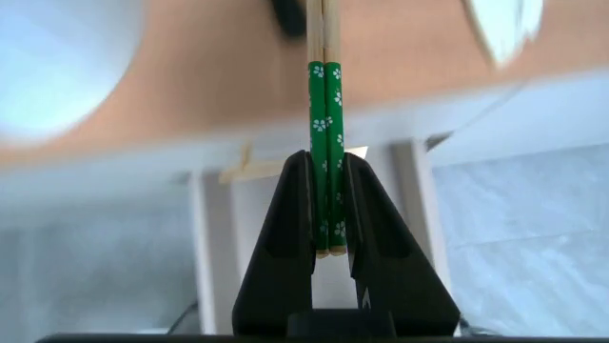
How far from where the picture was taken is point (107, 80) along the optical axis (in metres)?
0.180

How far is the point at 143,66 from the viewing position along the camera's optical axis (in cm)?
20.6

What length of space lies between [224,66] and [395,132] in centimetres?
21.7

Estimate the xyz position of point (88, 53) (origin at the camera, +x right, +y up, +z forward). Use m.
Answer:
(-0.117, 0.063, 0.170)

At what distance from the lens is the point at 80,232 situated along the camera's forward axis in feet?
3.314

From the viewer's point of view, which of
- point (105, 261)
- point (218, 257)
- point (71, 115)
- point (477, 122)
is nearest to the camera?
point (71, 115)

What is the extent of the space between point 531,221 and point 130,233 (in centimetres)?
118.1

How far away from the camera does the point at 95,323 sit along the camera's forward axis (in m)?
0.980

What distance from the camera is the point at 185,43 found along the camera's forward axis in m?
0.207

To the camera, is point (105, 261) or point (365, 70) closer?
point (365, 70)

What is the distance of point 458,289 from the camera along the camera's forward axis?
0.885 meters

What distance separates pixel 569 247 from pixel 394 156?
2.233 feet

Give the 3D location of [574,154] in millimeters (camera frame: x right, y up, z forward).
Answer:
(754, 42, 865)

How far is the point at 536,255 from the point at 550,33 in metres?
0.874

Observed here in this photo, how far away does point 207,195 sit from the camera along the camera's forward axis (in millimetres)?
482

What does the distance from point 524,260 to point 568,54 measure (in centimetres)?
85.5

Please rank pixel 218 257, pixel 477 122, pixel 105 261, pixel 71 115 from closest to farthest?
pixel 71 115 < pixel 477 122 < pixel 218 257 < pixel 105 261

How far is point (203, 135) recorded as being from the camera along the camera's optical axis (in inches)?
8.01

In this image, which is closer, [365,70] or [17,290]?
[365,70]

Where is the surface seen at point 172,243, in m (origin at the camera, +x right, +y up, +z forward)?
(-0.403, -0.227, 0.966)

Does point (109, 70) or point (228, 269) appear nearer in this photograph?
point (109, 70)

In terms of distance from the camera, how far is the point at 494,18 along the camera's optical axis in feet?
0.601
